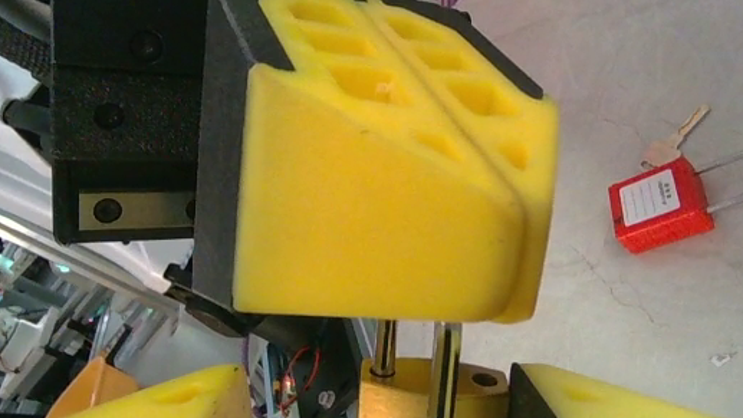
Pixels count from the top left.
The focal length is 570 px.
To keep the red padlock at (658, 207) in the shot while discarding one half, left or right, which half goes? left
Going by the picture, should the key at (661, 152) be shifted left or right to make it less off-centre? left
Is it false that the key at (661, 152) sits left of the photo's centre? yes
